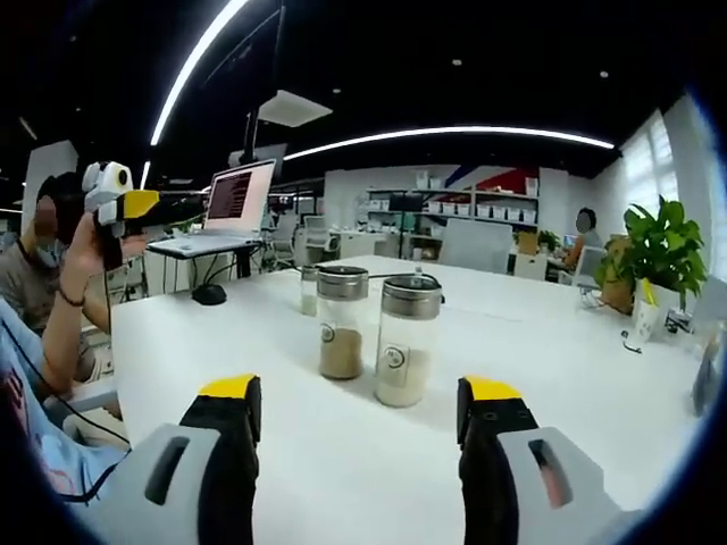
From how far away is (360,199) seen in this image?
18.476ft

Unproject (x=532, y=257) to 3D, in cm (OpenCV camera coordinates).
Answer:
(198.2, -16.5, 226.5)

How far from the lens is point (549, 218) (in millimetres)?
3564

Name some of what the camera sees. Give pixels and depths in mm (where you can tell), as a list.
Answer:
- brown-filled bottle [341,323]: 239 mm
- laptop [227,210]: 689 mm
- white table [568,375]
- black mouse [209,294]: 443 mm

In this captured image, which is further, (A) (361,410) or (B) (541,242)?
(B) (541,242)

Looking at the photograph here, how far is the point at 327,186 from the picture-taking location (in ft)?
19.603

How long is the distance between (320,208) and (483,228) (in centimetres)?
511.0

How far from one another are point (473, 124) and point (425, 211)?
249.4cm

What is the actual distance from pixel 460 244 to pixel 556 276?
179.0 centimetres

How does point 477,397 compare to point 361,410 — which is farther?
point 361,410

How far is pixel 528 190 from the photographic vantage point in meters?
3.734

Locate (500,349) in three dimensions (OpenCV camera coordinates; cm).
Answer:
(22.0, 12.3, 31.8)

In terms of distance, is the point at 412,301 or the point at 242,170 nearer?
the point at 412,301

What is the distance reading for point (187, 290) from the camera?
51.6 cm

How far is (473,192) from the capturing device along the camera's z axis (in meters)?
4.432

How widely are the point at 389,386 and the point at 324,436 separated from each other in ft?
0.255

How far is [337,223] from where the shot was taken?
5904mm

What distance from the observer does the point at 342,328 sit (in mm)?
240
